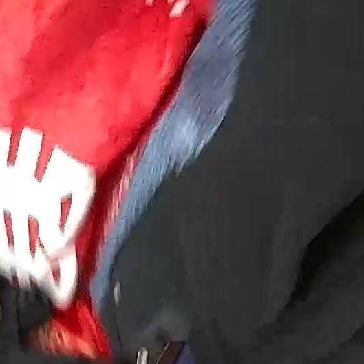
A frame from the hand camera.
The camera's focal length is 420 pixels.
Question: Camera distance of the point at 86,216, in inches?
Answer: The point at 86,216 sits about 19 in away.

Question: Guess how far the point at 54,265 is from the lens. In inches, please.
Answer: That's 22 in.

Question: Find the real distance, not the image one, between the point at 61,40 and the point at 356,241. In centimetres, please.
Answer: I get 28 cm.

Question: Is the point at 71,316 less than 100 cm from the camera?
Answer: Yes

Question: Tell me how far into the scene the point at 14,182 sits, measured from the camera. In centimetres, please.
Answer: It's roughly 46 cm from the lens.

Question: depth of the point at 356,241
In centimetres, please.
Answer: 14 cm, roughly.

